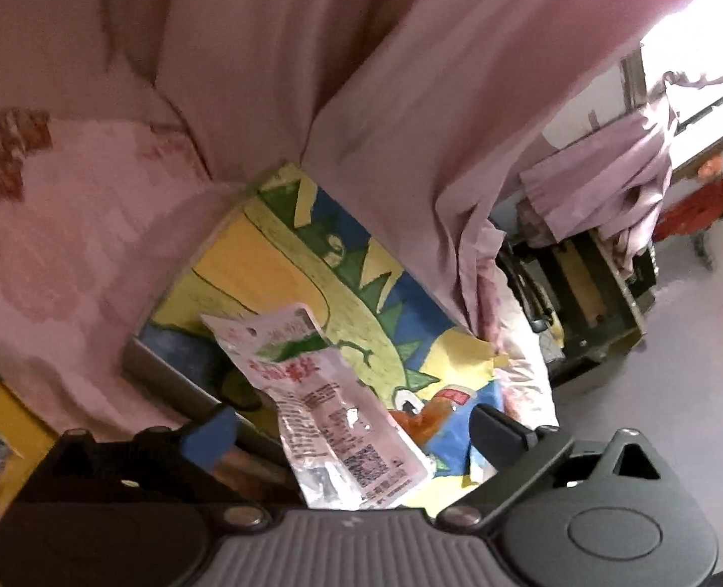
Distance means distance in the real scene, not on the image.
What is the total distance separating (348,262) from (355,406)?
0.605 feet

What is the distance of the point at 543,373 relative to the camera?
1.776 ft

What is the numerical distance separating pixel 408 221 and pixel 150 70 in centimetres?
39.2

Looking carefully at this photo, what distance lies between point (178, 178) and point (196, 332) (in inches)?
5.10

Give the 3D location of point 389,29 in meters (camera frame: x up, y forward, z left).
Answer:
(0.280, 0.321, -0.031)

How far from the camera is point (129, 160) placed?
0.22 metres

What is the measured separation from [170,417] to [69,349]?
64mm

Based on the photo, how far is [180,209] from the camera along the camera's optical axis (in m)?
0.24

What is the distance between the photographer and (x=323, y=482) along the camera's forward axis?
0.561ft

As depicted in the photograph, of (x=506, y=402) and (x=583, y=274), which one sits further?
(x=583, y=274)

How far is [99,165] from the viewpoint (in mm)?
198

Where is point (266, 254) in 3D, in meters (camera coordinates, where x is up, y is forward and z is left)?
(0.033, 0.302, 0.079)

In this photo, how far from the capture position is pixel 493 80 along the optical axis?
1.386 ft

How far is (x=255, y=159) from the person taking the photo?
14.21 inches

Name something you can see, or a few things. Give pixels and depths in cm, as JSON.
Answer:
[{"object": "dinosaur-painted board", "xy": [270, 270], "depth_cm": 29.5}]

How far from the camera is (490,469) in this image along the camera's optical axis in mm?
356

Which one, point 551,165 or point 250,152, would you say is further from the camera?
point 551,165

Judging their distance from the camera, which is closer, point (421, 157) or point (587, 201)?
point (421, 157)
